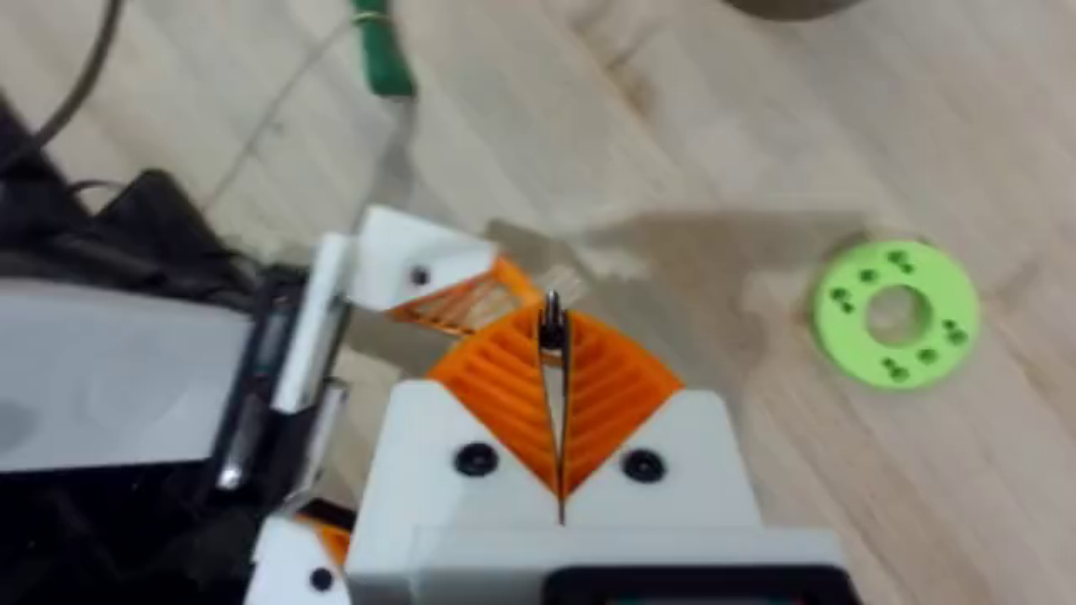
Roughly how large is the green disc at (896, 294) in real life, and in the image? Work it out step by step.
Real size ≈ 8.8 cm
Endpoints: (896, 241), (896, 389)
Size in pixels = 389 - 241 = 148 px
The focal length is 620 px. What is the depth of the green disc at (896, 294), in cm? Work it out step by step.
Depth = focal length * real size / size in pixels = 620 * 8.8 / 148 = 36.9 cm
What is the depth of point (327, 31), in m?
0.42
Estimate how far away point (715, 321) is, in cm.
39.7
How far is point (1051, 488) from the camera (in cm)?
37.6
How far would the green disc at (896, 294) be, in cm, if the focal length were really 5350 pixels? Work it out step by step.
Depth = focal length * real size / size in pixels = 5350 * 8.8 / 148 = 318.1 cm
